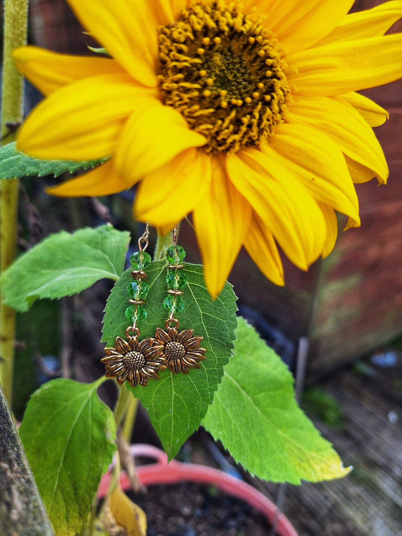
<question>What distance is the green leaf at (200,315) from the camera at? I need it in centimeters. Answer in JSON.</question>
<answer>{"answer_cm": 18.9}</answer>
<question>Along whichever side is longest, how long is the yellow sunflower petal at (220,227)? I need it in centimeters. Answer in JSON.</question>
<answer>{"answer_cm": 3.7}</answer>
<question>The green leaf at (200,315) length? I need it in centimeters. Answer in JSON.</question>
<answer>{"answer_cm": 6.1}</answer>
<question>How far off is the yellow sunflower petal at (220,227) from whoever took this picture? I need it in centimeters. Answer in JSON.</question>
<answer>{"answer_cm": 15.2}</answer>
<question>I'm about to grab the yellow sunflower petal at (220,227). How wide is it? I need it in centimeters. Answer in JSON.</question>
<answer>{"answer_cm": 1.4}</answer>
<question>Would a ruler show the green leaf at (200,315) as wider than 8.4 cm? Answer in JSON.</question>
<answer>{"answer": false}</answer>
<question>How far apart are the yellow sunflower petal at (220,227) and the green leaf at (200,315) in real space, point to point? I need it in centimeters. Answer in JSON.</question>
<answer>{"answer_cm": 4.6}</answer>
